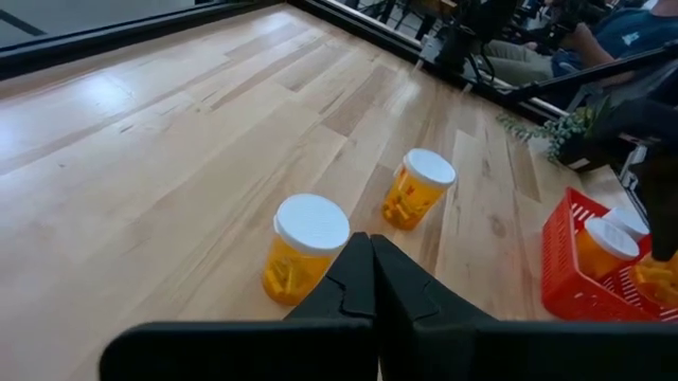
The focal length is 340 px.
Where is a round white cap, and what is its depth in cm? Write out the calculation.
Position in the image: (427, 165)
Edges: (405, 155), (454, 180)
Span in the image = √((454 − 405)² + (180 − 155)²) = 55 px
Actual span ≈ 4.7 cm
Distance from the camera = focal length × actual span ÷ span in the image = 340 × 4.7 ÷ 55 = 29.1 cm
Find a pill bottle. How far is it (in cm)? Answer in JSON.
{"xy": [311, 229], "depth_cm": 19.9}
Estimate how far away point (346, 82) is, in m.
0.528
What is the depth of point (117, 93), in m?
0.331
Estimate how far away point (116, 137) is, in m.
0.290
